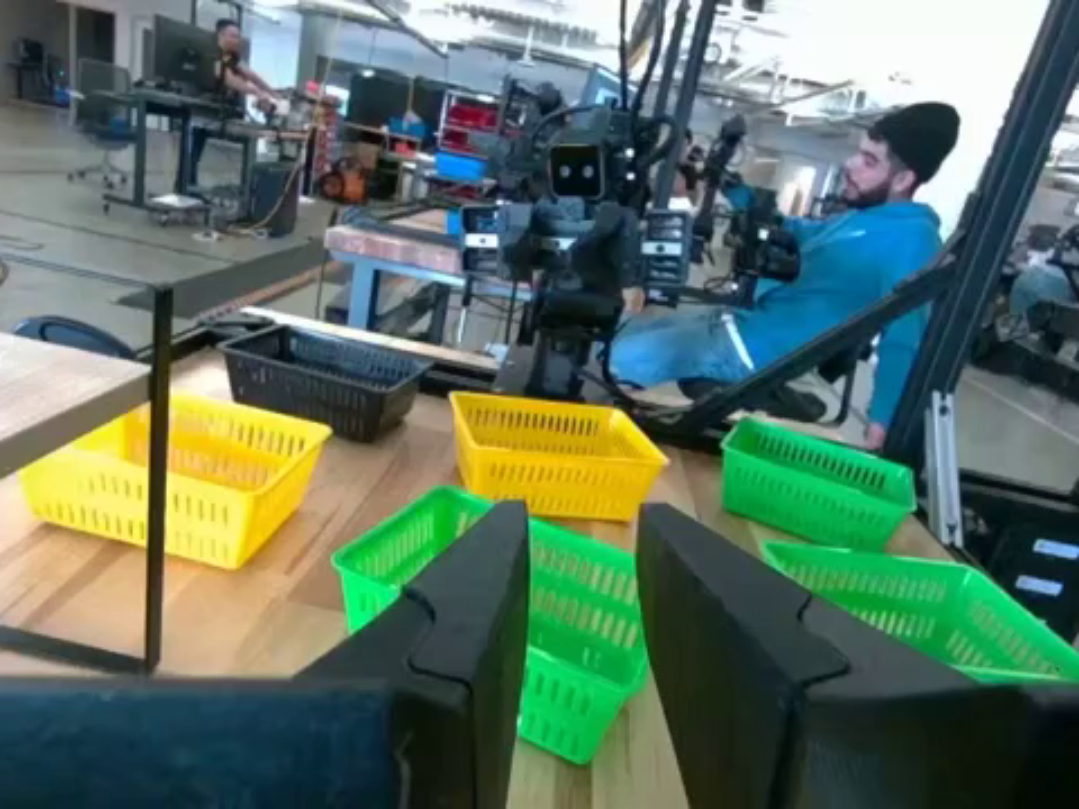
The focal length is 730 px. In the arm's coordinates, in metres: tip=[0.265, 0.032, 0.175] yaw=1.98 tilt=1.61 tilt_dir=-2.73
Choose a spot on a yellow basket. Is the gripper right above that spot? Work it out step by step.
Yellow basket: at (556, 457)
Spot straight below the gripper: below the picture
Error right in the picture ≈ 0.036 m
Error up in the picture ≈ 0.392 m
Picture right, in the arm's axes = (cos(yaw), sin(yaw)) = (cos(1.98), sin(1.98)) = (-0.398, 0.917)
Picture up, in the arm's axes = (-sin(yaw), cos(yaw)) = (-0.917, -0.398)
Move = error right * picture right + error up * picture up = 0.036 * (-0.398, 0.917) + 0.392 * (-0.917, -0.398) = (-0.374, -0.123) m
New position = tip + move = (0.265, 0.032) + (-0.374, -0.123) = (-0.109, -0.091) m
Length of the move = sqrt((-0.374)^2 + (-0.123)^2) = 0.394 m
Lined up (within 0.02 m)? 0.394 >= 0.02, so no
